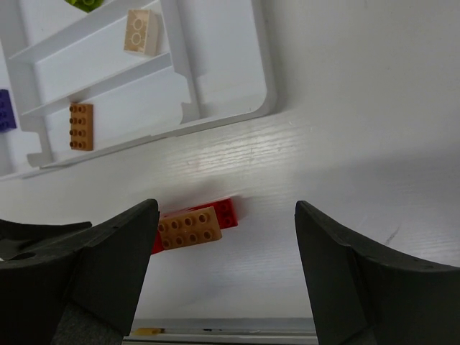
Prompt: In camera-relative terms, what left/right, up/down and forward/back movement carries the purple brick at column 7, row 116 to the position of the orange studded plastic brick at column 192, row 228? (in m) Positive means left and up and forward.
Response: (-0.322, -0.141, -0.173)

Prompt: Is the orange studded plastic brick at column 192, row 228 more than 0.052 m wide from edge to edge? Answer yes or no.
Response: no

